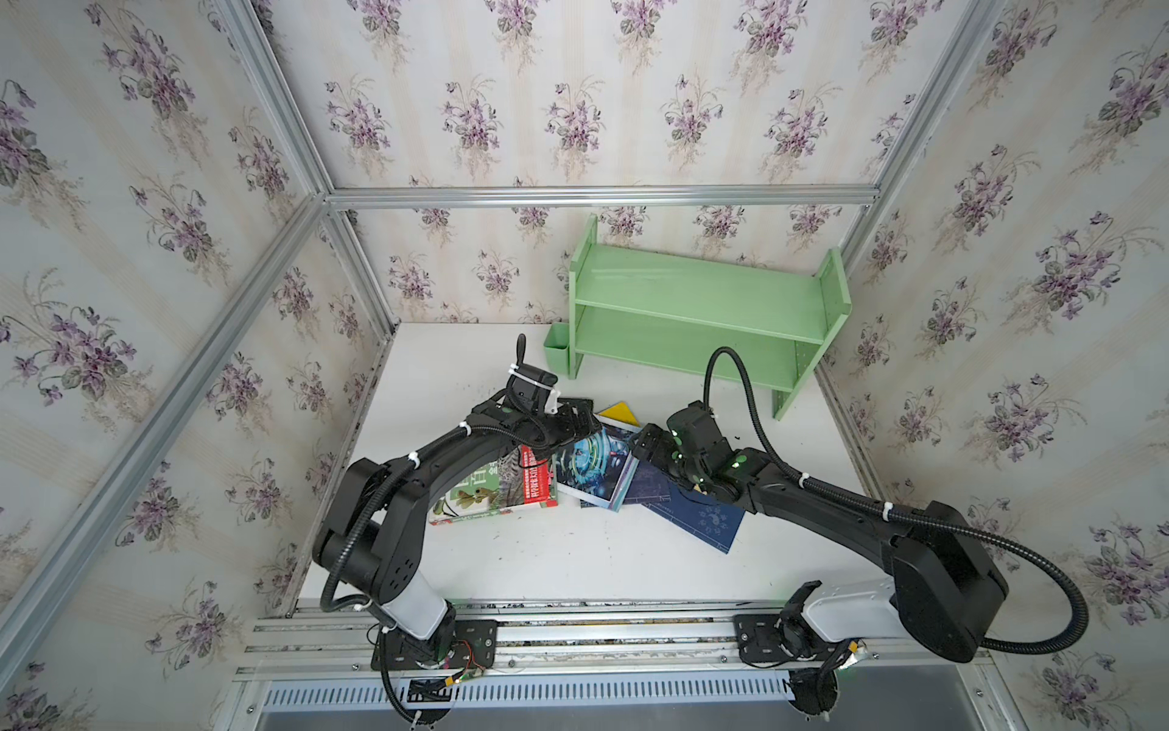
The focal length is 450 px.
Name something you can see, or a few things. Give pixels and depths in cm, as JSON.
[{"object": "aluminium frame horizontal bar", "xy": [512, 197], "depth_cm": 101.1}]
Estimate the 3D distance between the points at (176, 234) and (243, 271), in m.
0.13
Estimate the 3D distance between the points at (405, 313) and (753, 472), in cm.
101.1
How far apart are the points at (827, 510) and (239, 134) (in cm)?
105.1
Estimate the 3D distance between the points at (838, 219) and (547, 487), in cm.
91.4
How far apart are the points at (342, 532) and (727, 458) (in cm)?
50.8
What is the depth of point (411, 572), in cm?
48.3
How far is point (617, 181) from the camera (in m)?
1.01
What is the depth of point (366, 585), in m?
0.44
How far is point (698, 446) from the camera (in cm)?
66.3
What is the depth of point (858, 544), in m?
0.49
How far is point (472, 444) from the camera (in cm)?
56.8
